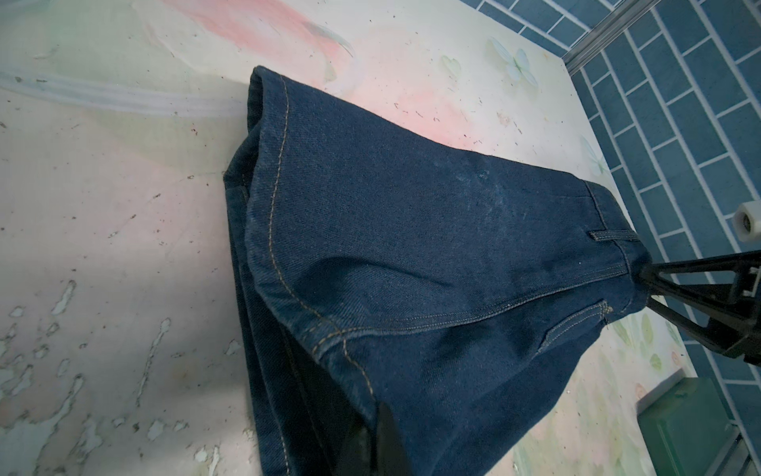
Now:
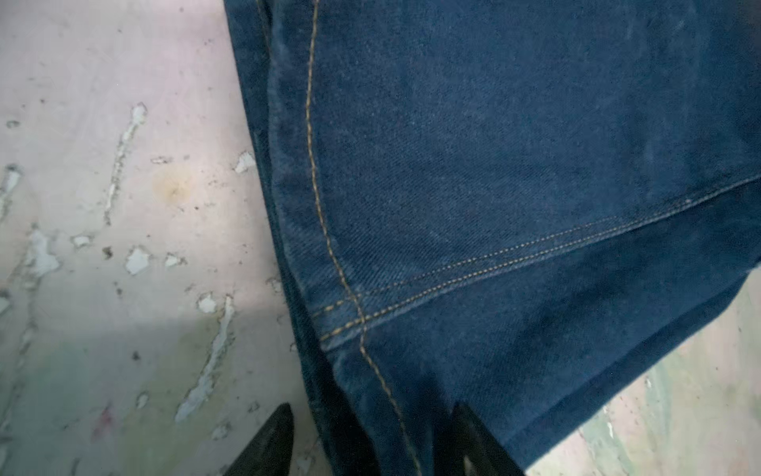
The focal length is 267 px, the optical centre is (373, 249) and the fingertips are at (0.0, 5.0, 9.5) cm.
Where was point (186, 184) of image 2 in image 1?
[192, 369]
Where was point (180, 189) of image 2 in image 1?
[188, 373]
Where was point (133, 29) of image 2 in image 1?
[167, 271]
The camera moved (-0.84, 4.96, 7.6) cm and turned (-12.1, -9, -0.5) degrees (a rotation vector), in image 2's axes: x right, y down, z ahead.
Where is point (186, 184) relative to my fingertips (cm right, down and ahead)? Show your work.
Same point in image 1: (192, 369)
Lens distortion: small, but non-square pixels can throw off triangulation
Depth by eye ≈ 9.6 cm
Right of the camera ≈ -6.8 cm
Down from the camera ≈ -2.2 cm
From the fingertips = (right, down, depth) - fingertips = (-6.8, -2.2, 9.6) - (0.0, 5.0, 9.5) = (-6.8, -7.2, 0.1) cm
Between the fingers? no
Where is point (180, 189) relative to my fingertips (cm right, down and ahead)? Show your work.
Same point in image 1: (188, 373)
Lens distortion: small, but non-square pixels can throw off triangulation
Depth by eye ≈ 9.5 cm
Right of the camera = (x - centre x) · depth / focal length = (180 - 373) · 9.5 / 267 = -6.9 cm
Down from the camera = (y - centre y) · depth / focal length = (189 - 249) · 9.5 / 267 = -2.1 cm
From the fingertips = (right, down, depth) - fingertips = (-6.9, -2.1, 9.5) - (0.0, 5.0, 9.5) = (-6.9, -7.1, 0.0) cm
Between the fingers? no
